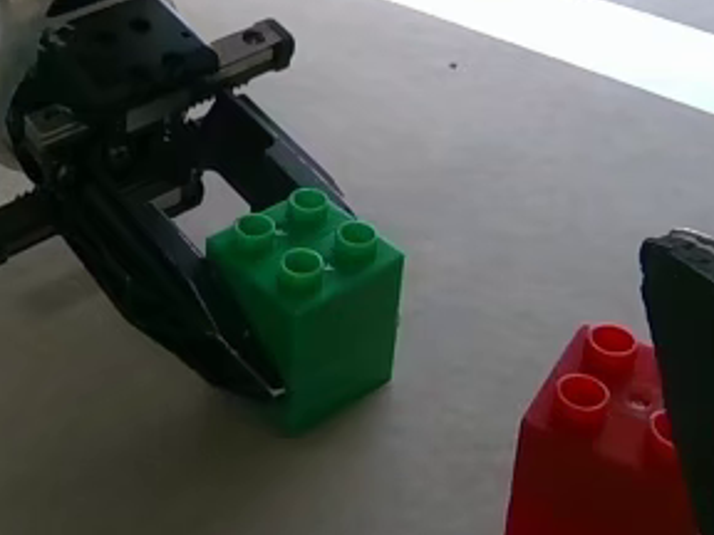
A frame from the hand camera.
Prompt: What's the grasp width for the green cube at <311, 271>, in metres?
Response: 0.034 metres.

